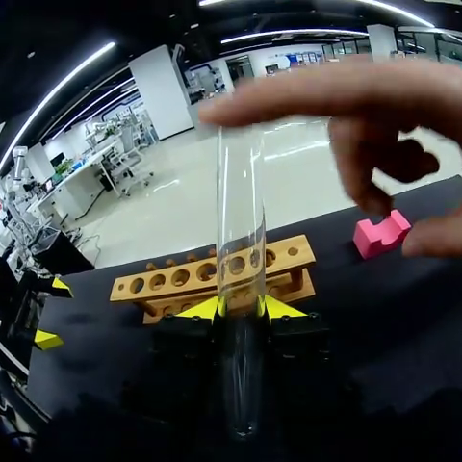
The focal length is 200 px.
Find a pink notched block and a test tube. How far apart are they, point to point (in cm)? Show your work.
Pink notched block: pixel (373, 240), depth ≈ 22.4 cm
Test tube: pixel (242, 240), depth ≈ 10.9 cm
Gap across the image ≈ 16.5 cm
Depth gap = 22.4 − 10.9 = 11.5 cm
Total distance = √(gap across the image² + depth gap²) = √(16.5² + 11.5²) = 20.1 cm
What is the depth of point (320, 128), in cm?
287.0
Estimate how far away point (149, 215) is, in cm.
204.5
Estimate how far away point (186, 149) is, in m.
3.395
